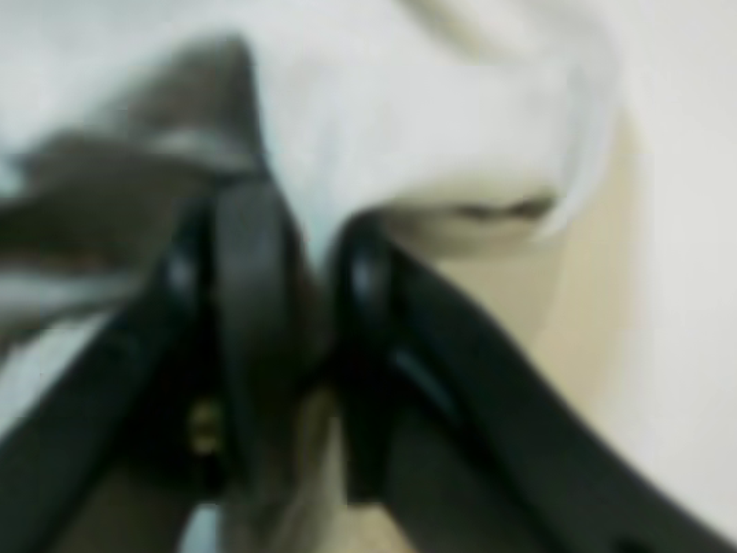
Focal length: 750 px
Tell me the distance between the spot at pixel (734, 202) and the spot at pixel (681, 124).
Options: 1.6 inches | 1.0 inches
1.0 inches
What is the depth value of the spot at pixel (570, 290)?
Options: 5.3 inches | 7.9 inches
7.9 inches
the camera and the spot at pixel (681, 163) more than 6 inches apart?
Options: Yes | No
Yes
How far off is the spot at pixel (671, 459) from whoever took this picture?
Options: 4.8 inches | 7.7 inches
7.7 inches
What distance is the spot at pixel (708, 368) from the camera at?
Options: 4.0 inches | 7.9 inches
7.9 inches
